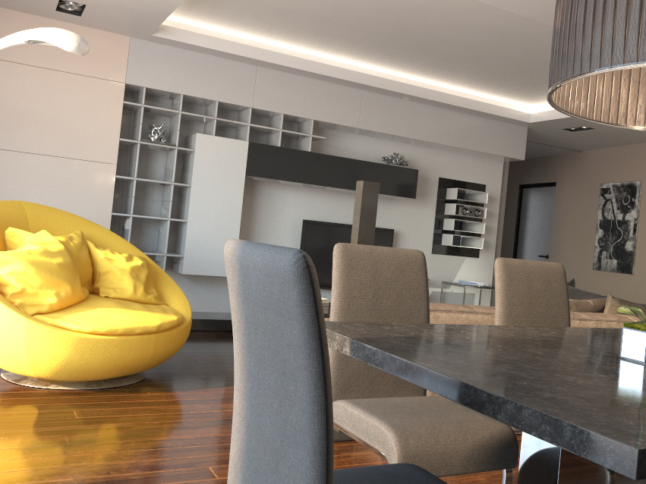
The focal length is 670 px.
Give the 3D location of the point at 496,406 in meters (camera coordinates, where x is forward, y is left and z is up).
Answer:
(1.06, -0.28, -0.26)

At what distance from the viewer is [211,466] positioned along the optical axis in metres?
2.79

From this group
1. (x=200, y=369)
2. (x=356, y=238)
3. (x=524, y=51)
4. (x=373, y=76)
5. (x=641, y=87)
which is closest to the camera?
(x=641, y=87)

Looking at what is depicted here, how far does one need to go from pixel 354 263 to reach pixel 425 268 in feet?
0.96

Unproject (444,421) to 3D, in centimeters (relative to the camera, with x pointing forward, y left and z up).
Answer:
(190, -35, -51)

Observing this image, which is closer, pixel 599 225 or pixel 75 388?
pixel 75 388

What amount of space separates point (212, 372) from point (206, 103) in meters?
2.90

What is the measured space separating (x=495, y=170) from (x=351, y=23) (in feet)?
11.4

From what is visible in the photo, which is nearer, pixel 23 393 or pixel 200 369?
pixel 23 393

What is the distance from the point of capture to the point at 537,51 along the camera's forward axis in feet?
17.9

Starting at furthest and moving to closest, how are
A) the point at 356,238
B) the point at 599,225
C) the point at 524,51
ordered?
1. the point at 599,225
2. the point at 524,51
3. the point at 356,238

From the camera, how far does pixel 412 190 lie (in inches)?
282

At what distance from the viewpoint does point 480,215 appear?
7.79 metres

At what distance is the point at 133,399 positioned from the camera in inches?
146

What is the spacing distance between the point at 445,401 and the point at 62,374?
2293 millimetres

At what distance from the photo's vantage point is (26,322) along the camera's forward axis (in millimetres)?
3455

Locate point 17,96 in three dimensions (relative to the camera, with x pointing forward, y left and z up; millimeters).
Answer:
(5523, 2412, 1156)

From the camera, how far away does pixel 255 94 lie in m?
6.35

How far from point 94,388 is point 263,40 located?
358 cm

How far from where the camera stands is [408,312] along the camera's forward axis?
2302mm

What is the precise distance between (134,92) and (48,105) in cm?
84

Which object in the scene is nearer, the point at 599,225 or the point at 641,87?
the point at 641,87

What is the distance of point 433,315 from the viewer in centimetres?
338
